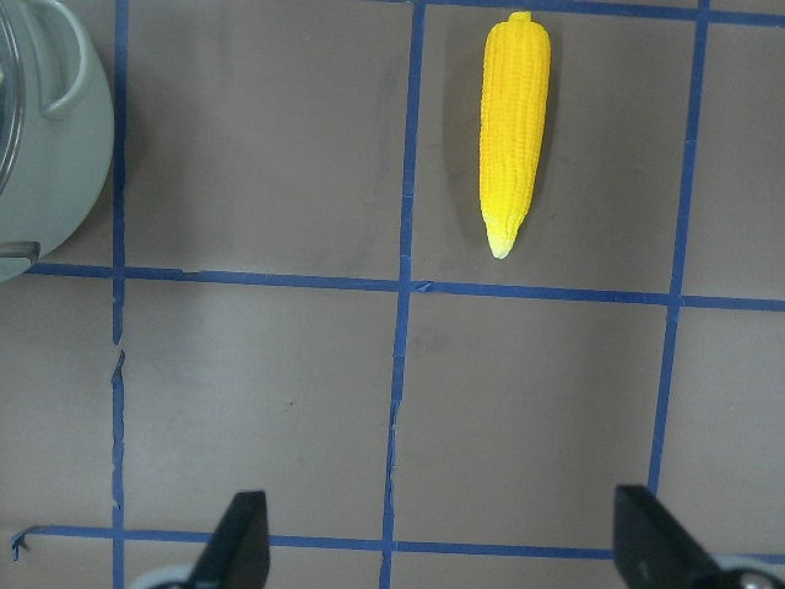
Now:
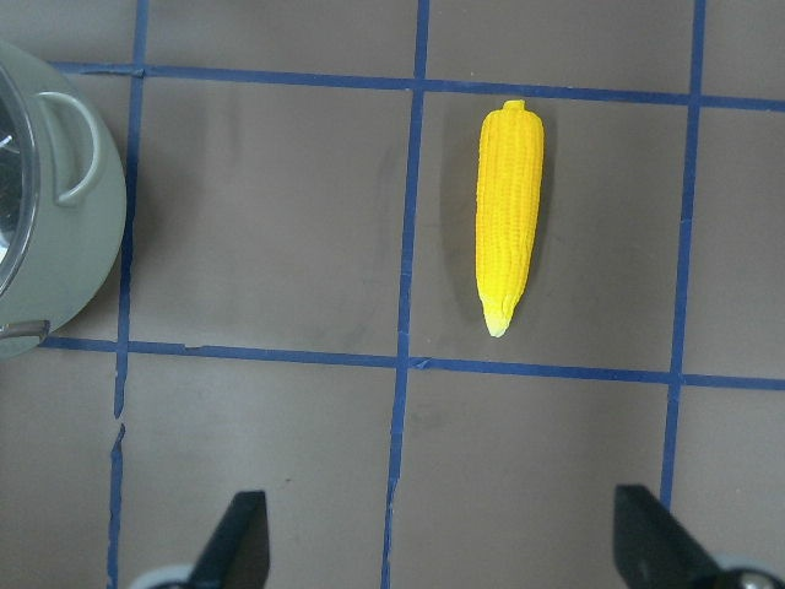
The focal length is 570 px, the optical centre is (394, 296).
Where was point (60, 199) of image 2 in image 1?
[47, 109]
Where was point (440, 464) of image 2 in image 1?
[442, 386]
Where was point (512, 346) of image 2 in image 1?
[514, 268]
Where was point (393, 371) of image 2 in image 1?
[395, 294]
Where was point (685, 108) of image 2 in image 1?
[693, 24]
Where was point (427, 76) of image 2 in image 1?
out of view
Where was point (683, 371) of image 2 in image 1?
[683, 292]
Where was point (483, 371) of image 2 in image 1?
[485, 294]
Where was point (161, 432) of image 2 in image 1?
[161, 359]
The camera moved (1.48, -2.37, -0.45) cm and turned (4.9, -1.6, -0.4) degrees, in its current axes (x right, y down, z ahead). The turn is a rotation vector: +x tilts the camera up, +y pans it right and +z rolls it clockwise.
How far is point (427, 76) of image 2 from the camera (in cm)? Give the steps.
Same point in image 1: out of view, so can't triangulate
Depth ≈ 48.6 cm
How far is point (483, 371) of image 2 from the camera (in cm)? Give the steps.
Same point in image 1: (485, 294)
Lens distortion: small
With the camera's turn undone = (485, 294) rotated by (-4.9, 1.6, 0.4) degrees = (502, 344)
Parallax in y = 344 − 371 = -27 px
Pixels from centre = 344 − 296 = 48 px
Depth = (focal length × move down − pixels from centre × move ahead) / parallax = (570 × (-2.37) − 48 × (-0.45)) / (-27) = (-1350.9 − (-21.6)) / (-27) = -1329.3 / (-27) = 49.2 cm
